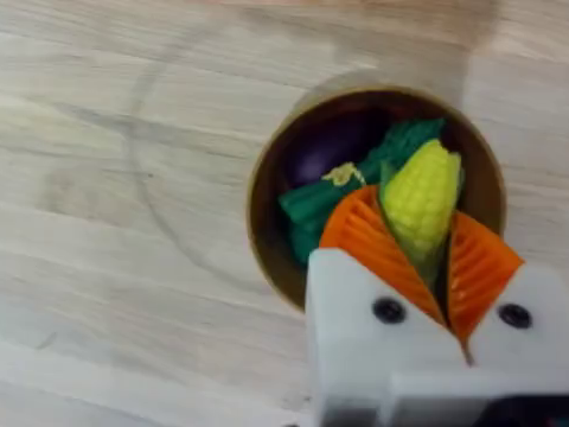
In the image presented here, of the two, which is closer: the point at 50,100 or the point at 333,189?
the point at 333,189

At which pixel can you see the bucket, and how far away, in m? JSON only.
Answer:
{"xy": [270, 256], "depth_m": 0.274}

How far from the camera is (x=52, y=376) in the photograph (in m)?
0.393

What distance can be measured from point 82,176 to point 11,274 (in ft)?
0.388

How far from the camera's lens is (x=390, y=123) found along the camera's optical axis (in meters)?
0.268

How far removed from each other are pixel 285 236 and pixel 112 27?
9.07 inches

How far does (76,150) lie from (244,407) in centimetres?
26.3

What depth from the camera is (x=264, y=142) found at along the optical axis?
1.129 feet

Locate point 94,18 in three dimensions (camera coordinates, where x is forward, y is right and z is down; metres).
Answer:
(0.363, -0.157, -0.161)

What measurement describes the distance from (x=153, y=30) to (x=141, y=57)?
0.024m

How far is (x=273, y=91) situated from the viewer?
0.337 m

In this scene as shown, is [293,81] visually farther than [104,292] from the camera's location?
No

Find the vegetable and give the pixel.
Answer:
(421, 195)

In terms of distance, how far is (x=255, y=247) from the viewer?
0.260 m

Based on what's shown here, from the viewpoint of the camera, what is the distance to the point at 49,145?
379 mm

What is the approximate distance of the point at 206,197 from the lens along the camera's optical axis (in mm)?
358

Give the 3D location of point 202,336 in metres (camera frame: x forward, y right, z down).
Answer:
(0.368, -0.070, 0.104)

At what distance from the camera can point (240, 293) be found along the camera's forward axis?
1.179ft

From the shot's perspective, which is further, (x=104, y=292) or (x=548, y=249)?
(x=104, y=292)
